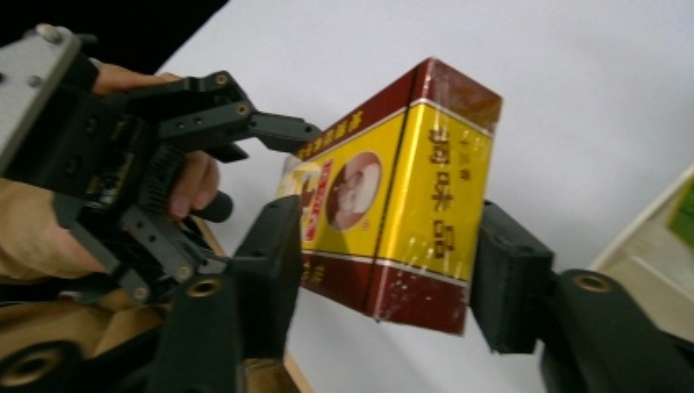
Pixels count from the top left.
[INFO] nearer the camera, pixel (339, 233) or pixel (288, 53): pixel (339, 233)
[INFO] pixel (590, 251) z-depth (inches): 8.8
[INFO] nearer item, pixel (524, 53) vs pixel (48, 118): pixel (48, 118)
[INFO] pixel (339, 233)–pixel (426, 184) distance (inches): 1.2
[INFO] nearest to cam (pixel (426, 184)|pixel (213, 81)): pixel (426, 184)
[INFO] spatial distance pixel (288, 53) to pixel (590, 251) (inches): 13.9
